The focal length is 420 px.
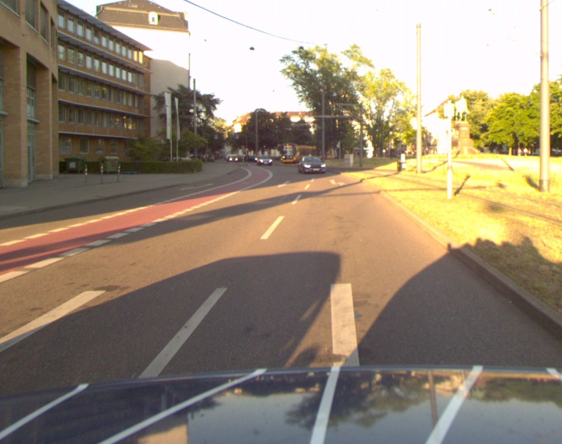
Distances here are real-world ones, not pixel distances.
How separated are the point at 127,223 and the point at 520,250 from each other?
958cm

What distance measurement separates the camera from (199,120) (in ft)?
204

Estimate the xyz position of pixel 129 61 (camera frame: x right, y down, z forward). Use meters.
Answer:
(-18.02, -19.62, 51.46)

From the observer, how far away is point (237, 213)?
42.4ft

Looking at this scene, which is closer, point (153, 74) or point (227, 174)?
point (227, 174)

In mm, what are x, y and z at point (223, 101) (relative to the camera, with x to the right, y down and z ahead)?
(-8181, -18368, 63046)

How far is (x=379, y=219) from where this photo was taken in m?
10.6

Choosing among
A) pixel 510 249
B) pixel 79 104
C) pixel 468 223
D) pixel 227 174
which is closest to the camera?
pixel 510 249

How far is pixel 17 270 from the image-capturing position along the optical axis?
7.45 metres

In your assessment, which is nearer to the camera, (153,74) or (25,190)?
(25,190)

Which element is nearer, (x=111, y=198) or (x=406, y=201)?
(x=406, y=201)

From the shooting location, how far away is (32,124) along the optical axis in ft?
85.0

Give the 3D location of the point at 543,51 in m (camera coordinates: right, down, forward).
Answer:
(9.85, -6.32, 13.78)

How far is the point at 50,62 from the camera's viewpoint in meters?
26.6

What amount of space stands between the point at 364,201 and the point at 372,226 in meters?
5.05

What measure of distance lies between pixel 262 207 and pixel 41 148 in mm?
19202

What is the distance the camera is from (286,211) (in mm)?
12880

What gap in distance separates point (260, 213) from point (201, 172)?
27937 mm

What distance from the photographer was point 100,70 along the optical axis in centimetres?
4865

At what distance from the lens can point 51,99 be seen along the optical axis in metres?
27.1

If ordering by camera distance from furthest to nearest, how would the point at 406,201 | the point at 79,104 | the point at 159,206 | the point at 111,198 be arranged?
the point at 79,104, the point at 111,198, the point at 159,206, the point at 406,201

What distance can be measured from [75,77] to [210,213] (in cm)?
3924

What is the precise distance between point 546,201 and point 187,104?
49.6 metres
